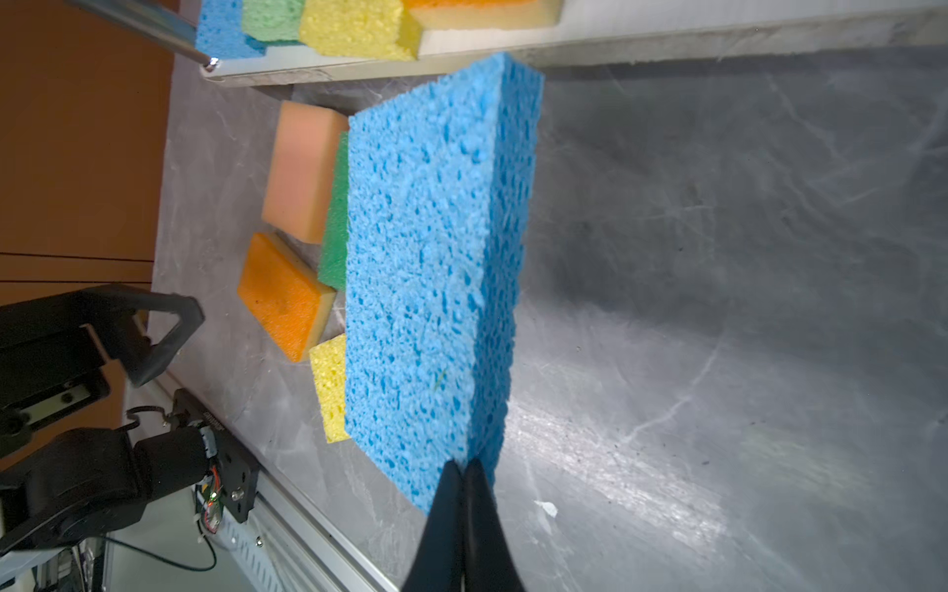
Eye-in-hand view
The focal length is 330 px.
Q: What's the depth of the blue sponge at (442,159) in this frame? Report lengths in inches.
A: About 3.5 inches
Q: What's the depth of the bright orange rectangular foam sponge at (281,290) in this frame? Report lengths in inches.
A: About 12.0 inches
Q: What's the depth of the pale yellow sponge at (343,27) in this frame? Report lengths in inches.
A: About 6.8 inches
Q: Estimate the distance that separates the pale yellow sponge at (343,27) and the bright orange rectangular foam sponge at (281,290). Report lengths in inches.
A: About 8.3 inches
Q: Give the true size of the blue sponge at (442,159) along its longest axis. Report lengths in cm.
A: About 11.8 centimeters
